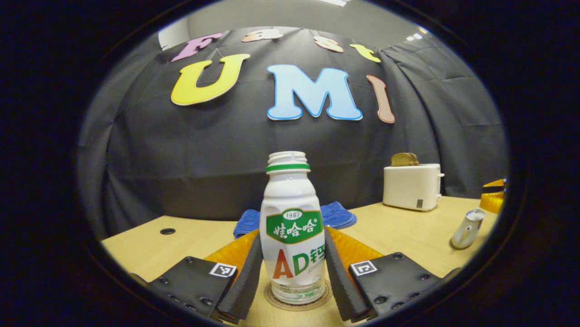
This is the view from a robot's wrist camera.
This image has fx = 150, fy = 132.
How far from the camera would you say the bottle at (292, 227) is?
Approximately 90 millimeters
I'd like the distance from the camera to the spot at pixel (396, 171).
Approximately 416 millimeters
Can you tell how far the spot at pixel (244, 146) is from the camera?
Approximately 451 millimeters
Compute the norm of the vector from the bottle at (292, 227) to the spot at pixel (281, 76).
Approximately 601 millimeters
Say the depth of the spot at pixel (196, 113).
Approximately 433 millimeters
Hey, which is nearer the camera, the spot at pixel (281, 76) or the spot at pixel (221, 235)?
The spot at pixel (221, 235)
